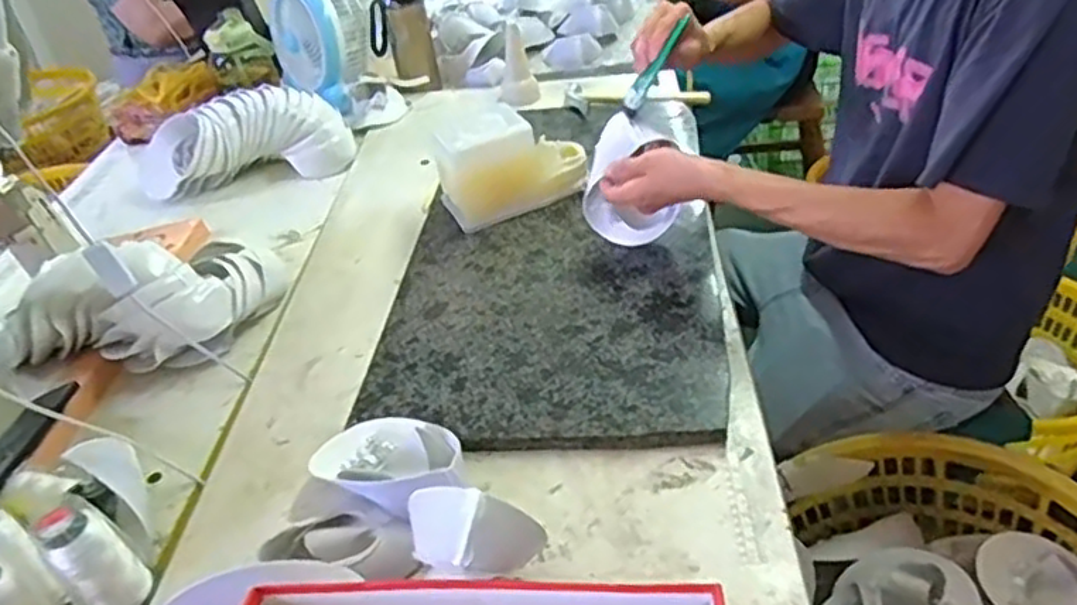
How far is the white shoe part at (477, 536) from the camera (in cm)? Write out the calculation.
Edges: (411, 527), (547, 535)
Physical span ≈ 9.4 cm
Apparent span = sqrt((547 - 411)^2 + (535 - 527)^2) = 136 px
Focal length ≈ 820 px
Depth = focal length * physical span / apparent span = 820 * 9.4 / 136 = 56.7 cm
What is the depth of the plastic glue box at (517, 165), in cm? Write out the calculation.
Edges: (436, 167), (587, 167)
Physical span ≈ 20.1 cm
Apparent span = 587 - 436 = 151 px
Depth = focal length * physical span / apparent span = 820 * 20.1 / 151 = 109.2 cm
